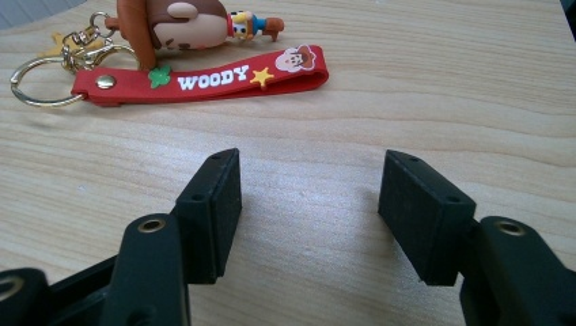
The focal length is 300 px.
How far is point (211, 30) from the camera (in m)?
0.129
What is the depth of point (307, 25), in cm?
16.1
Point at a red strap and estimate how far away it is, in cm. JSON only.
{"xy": [283, 71], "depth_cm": 12.7}
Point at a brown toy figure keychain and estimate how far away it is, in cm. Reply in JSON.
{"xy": [170, 23], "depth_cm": 12.1}
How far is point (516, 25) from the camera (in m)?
0.163
